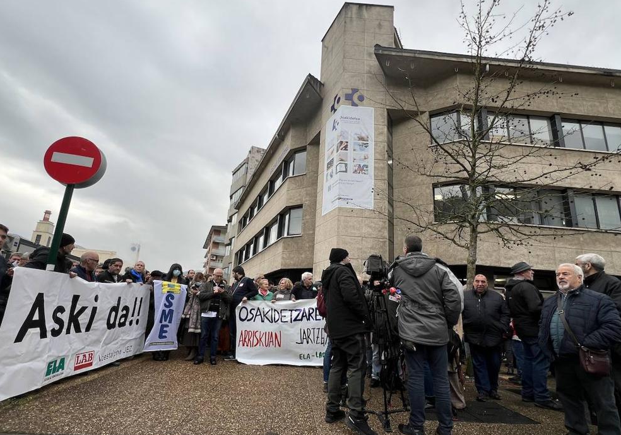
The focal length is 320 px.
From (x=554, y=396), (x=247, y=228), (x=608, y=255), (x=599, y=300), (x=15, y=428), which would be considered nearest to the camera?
(x=15, y=428)

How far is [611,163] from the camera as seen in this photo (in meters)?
13.4

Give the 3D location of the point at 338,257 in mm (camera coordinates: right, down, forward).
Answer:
(332, 494, 3929)

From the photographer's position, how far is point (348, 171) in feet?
43.1

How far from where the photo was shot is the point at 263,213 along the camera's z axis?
2067 cm

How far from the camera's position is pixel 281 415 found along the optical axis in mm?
3508

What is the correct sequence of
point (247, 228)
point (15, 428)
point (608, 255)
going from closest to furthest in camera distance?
point (15, 428) < point (608, 255) < point (247, 228)

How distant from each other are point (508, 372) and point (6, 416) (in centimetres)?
955

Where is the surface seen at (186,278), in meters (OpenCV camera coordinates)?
(-3.30, 1.61, 8.35)

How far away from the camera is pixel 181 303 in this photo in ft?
22.5

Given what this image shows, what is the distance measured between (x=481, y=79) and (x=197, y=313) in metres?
8.83

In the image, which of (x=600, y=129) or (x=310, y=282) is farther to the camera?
(x=600, y=129)

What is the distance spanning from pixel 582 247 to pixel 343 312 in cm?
1347

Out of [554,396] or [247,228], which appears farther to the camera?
[247,228]

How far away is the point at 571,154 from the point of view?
13.5 metres

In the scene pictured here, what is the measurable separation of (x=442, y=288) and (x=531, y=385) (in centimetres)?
318

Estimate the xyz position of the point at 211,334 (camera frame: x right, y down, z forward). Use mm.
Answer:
(-2051, 2397, 6476)

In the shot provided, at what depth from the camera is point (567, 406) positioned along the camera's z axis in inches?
136

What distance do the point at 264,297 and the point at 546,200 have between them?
1193 cm

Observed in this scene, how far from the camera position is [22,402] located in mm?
3289

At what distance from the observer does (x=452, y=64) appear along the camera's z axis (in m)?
13.7

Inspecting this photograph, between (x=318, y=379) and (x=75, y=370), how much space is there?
3.59m

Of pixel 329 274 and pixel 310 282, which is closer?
pixel 329 274
